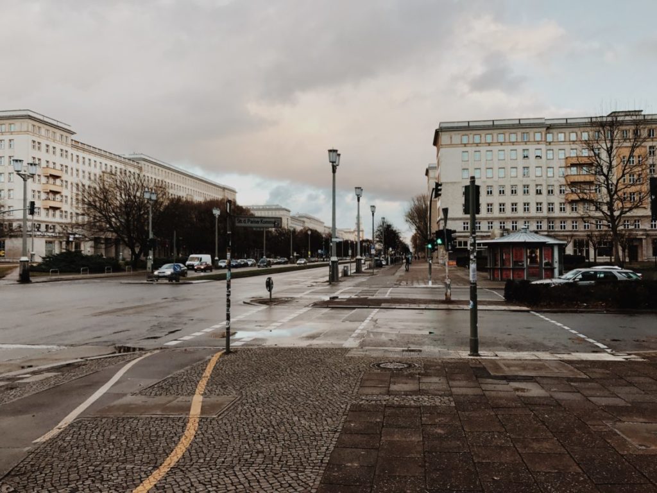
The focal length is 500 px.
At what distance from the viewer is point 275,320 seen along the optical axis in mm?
16312

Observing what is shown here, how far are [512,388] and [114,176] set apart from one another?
60525 mm

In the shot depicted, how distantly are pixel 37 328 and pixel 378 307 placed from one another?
1152 cm

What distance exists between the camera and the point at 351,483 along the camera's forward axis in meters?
3.99

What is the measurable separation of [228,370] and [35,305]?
1629 centimetres

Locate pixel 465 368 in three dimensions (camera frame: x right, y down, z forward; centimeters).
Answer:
(229, 203, 830)

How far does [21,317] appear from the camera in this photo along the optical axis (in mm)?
16938

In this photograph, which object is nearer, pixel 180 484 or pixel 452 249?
pixel 180 484

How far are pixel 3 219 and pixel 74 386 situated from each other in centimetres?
8242

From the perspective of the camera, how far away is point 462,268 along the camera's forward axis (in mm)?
68312

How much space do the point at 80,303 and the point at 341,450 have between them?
20.1 m

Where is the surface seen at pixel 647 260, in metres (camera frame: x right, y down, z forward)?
(50.17, 2.27, 78.00)

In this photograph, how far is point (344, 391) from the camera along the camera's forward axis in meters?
6.87

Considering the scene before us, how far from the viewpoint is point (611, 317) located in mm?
16516

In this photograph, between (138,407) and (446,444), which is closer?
(446,444)

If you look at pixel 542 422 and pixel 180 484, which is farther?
pixel 542 422

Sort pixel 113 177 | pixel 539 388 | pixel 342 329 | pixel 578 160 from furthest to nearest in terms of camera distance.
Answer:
pixel 578 160 > pixel 113 177 > pixel 342 329 > pixel 539 388

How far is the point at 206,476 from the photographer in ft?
13.7

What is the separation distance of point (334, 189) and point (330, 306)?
50.9 feet

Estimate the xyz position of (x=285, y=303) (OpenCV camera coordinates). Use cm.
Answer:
(-187, 249, 2177)

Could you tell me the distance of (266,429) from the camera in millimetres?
5320

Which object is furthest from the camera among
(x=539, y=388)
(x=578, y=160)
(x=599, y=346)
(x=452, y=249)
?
(x=578, y=160)

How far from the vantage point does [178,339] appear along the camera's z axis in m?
12.4
